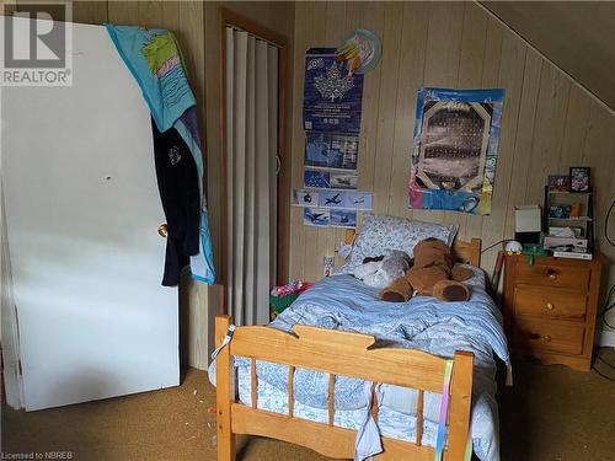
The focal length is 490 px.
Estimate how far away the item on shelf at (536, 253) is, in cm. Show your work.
Opposite edges: (521, 254), (548, 254)
Physical size ≈ 15.7 cm
Size in the image = 548 − 521 = 27 px
Distance from the camera = focal length × physical size ÷ size in the image = 490 × 15.7 ÷ 27 = 284.9 cm
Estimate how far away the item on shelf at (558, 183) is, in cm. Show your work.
Opposite edges: (547, 183), (569, 183)
Physical size ≈ 13.4 cm
Size in the image = 569 − 547 = 22 px
Distance from the camera = focal length × physical size ÷ size in the image = 490 × 13.4 ÷ 22 = 298.5 cm
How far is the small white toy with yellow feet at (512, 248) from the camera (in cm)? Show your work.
Opposite edges: (504, 247), (522, 247)
Physical size ≈ 10.7 cm
Size in the image = 522 − 504 = 18 px
Distance from the camera = focal length × physical size ÷ size in the image = 490 × 10.7 ÷ 18 = 291.3 cm
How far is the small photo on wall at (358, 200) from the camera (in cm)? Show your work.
Opposite edges: (346, 200), (372, 200)
Physical size ≈ 17.8 cm
Size in the image = 372 − 346 = 26 px
Distance from the camera = focal length × physical size ÷ size in the image = 490 × 17.8 ÷ 26 = 335.5 cm
